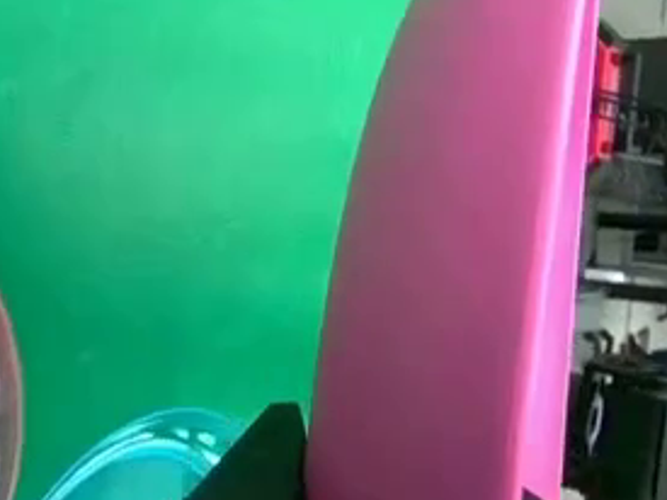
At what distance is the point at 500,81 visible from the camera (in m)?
0.072

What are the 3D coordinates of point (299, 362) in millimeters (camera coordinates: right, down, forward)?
(-16, 52, 358)

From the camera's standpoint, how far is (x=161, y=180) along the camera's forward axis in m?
0.270

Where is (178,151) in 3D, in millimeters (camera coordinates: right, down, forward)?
(-55, -34, 276)

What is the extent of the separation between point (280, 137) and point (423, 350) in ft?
0.878

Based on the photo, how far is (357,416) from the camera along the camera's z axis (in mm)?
69

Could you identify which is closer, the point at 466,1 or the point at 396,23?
the point at 466,1

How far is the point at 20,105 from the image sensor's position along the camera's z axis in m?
0.218

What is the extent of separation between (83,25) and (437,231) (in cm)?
19.7

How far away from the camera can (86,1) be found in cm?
23.5

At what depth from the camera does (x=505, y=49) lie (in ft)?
0.240

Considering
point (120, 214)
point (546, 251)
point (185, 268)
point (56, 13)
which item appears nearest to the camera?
point (546, 251)

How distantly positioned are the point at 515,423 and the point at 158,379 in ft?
0.755

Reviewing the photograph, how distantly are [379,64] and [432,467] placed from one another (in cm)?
34.3

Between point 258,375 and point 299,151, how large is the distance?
0.097m

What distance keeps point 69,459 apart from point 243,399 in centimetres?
9.3

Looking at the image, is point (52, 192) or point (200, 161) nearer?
point (52, 192)

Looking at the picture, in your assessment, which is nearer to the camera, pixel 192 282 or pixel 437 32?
pixel 437 32

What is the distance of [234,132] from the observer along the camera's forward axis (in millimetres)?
301

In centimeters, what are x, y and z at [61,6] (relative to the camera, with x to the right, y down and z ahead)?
(-8.0, -7.1, 22.7)

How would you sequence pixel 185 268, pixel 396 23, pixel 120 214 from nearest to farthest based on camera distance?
pixel 120 214 < pixel 185 268 < pixel 396 23

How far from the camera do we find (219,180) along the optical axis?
0.972ft

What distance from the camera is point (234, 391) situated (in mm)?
317
